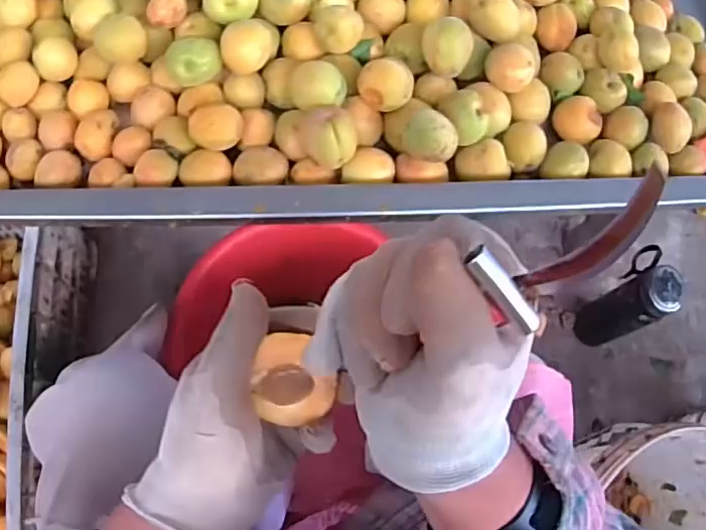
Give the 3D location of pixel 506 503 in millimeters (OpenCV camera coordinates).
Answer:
(71, 105, 254)

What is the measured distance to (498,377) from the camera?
0.692 ft

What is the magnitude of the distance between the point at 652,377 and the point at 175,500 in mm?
902

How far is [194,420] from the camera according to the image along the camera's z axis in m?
0.280

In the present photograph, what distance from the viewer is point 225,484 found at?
27.8 cm

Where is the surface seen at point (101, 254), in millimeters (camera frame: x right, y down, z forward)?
(-383, -11, 894)

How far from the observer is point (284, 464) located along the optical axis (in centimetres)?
32.3

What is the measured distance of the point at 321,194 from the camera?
481 millimetres

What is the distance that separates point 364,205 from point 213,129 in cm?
13.6

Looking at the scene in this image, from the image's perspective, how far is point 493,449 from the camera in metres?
0.244

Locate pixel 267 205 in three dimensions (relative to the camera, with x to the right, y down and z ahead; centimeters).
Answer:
(-6.6, -4.6, 47.6)

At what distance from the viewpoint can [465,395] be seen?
8.11 inches

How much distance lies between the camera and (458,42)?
509mm

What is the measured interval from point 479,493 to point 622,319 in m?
0.641

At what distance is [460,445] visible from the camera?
22.7cm
